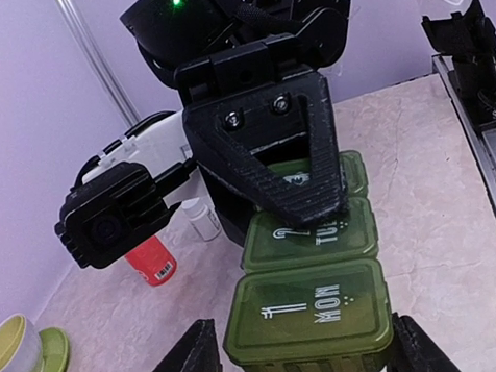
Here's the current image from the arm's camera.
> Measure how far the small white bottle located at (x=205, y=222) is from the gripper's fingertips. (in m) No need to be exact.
0.42 m
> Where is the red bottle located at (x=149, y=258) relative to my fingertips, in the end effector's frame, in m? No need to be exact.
left by 0.19 m, down by 0.23 m and forward by 0.27 m
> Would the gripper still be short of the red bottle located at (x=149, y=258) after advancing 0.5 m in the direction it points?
no
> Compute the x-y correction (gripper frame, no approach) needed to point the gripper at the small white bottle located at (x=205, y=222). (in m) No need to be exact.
left by 0.13 m and down by 0.21 m
